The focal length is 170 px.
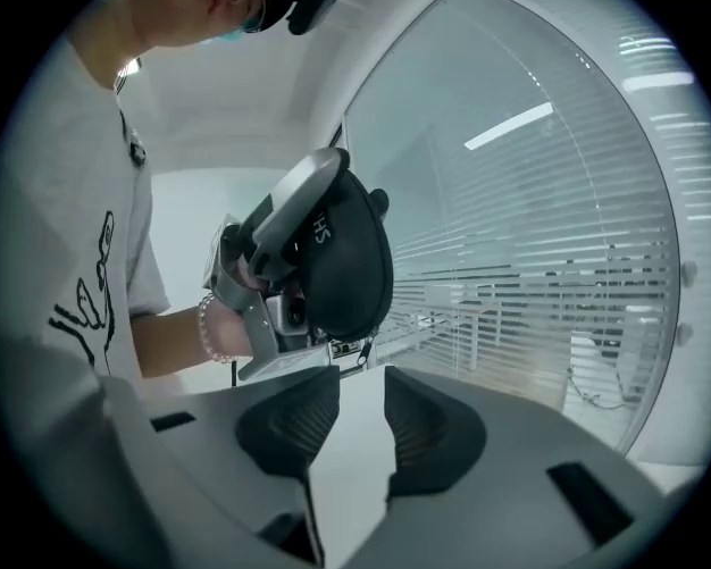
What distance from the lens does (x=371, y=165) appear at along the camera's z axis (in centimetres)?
76.4

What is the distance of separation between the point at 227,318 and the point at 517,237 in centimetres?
54.7

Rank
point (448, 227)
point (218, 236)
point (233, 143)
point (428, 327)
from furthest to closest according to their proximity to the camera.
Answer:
point (233, 143), point (428, 327), point (448, 227), point (218, 236)

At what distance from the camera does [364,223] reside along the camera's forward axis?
4.00 inches

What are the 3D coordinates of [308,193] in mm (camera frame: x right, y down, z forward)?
(-28, -53, 92)

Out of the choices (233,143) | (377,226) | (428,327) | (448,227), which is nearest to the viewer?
(377,226)

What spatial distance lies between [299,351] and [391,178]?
30.01 inches

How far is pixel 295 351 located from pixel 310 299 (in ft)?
0.147

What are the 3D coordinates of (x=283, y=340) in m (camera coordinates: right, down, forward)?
(-0.052, 0.040, 0.116)

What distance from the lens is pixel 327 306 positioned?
111 millimetres

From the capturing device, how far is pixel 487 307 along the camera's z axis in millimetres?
394

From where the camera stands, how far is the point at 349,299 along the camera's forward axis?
0.347ft

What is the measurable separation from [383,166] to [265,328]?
32.91 inches

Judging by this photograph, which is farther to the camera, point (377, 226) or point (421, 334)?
point (421, 334)

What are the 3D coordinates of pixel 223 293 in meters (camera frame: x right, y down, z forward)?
(-0.104, 0.007, 0.117)

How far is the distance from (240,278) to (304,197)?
8.4 centimetres

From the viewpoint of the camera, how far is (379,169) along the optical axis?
71.7cm

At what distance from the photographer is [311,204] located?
9.8cm

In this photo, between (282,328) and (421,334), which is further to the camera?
(421,334)

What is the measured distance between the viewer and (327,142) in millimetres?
1229

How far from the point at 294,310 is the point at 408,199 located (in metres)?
0.639

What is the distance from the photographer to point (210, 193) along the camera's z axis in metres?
1.365

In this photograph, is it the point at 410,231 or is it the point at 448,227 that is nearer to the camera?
the point at 448,227
